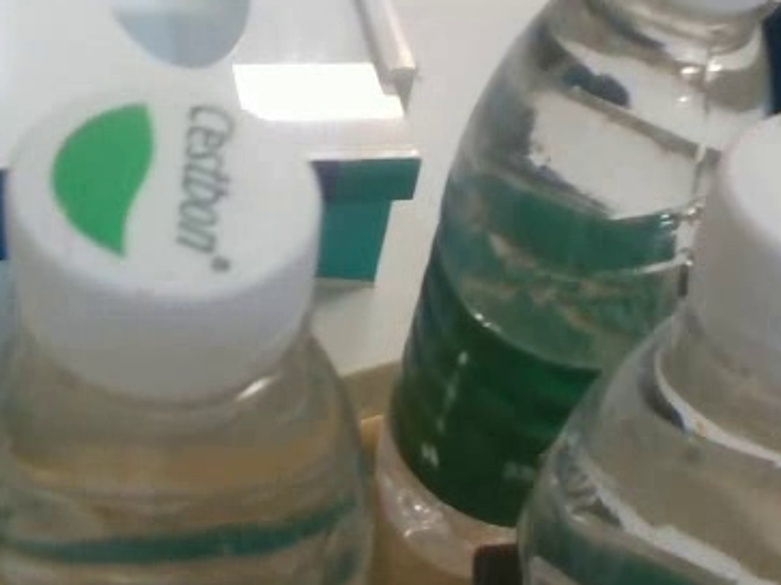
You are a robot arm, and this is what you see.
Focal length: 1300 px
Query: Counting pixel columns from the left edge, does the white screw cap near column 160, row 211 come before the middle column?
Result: yes
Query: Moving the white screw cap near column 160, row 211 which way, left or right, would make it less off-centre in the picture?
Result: right
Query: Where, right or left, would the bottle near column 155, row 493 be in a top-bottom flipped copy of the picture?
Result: left
